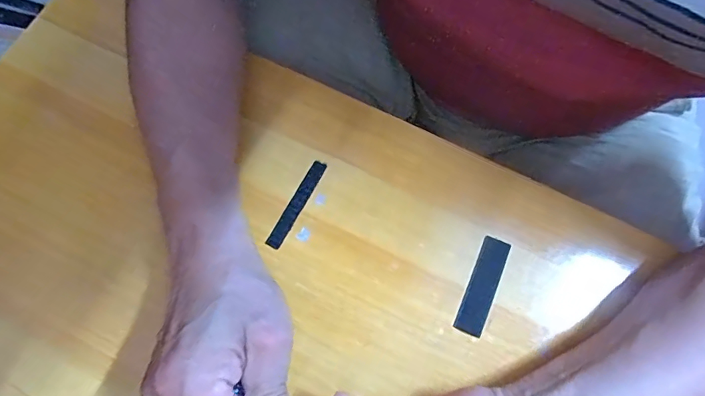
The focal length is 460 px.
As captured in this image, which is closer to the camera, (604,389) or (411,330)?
(604,389)

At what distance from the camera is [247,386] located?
23.0cm

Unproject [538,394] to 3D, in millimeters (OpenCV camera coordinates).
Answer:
(103, 109, 253)

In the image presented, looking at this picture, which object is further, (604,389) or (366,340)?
(366,340)

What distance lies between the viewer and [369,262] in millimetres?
328

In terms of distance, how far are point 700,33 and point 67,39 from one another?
1.524 feet

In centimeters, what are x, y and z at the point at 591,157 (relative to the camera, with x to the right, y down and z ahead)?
(21.6, -3.6, 41.0)

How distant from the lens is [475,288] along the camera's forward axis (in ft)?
1.057

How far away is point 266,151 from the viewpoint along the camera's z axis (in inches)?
13.65

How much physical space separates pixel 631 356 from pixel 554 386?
0.160 feet

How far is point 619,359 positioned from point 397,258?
0.147 metres

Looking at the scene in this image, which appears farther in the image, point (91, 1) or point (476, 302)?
point (91, 1)

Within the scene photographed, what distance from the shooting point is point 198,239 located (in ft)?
0.865

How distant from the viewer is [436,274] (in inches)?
12.84

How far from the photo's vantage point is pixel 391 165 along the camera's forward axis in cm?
34.8

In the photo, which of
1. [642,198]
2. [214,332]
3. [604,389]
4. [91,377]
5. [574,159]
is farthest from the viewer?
[574,159]

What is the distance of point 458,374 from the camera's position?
30.2cm

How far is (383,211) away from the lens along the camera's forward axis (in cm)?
33.8

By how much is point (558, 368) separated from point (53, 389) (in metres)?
0.314

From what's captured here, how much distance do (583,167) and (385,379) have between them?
259 millimetres

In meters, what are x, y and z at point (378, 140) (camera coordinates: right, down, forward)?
(0.020, -0.045, 0.356)

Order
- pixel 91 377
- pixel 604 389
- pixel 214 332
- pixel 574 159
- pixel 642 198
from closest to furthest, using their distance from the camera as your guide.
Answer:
pixel 214 332 < pixel 604 389 < pixel 91 377 < pixel 642 198 < pixel 574 159
